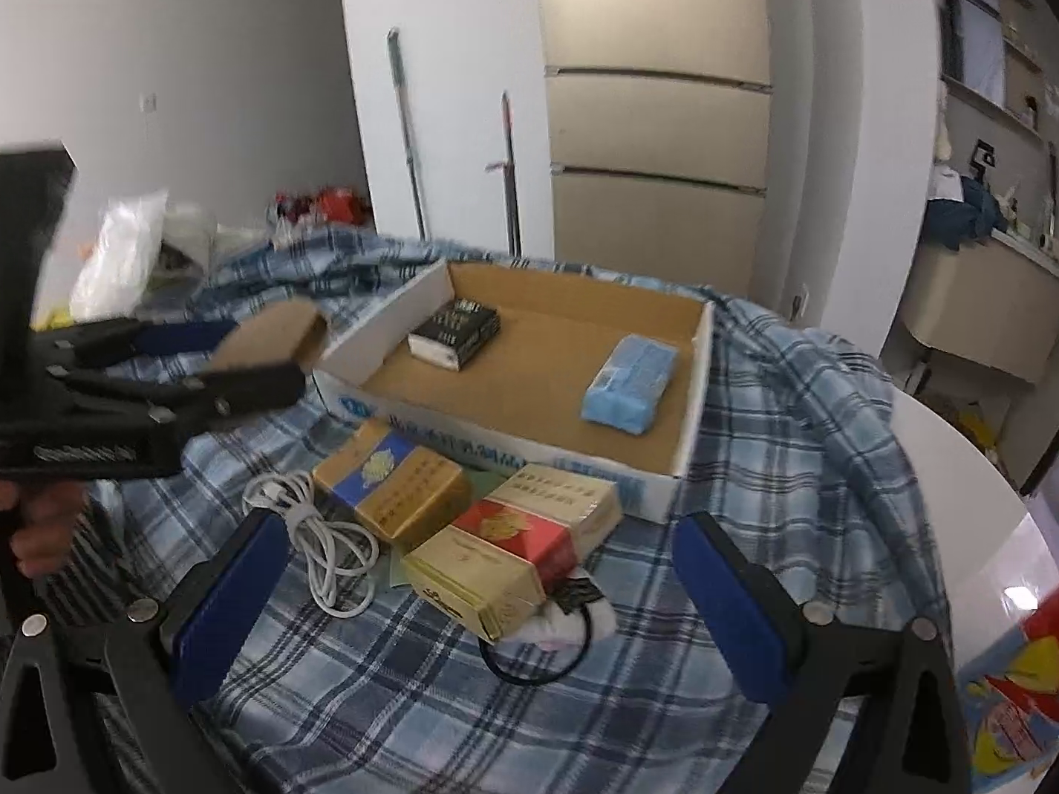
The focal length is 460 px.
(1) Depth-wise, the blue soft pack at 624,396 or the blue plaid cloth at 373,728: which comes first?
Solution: the blue plaid cloth
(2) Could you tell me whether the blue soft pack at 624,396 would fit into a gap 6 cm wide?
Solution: yes
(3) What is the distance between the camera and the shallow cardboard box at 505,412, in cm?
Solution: about 31.0 cm
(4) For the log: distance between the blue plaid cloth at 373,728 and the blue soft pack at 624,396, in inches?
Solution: about 9.0 in
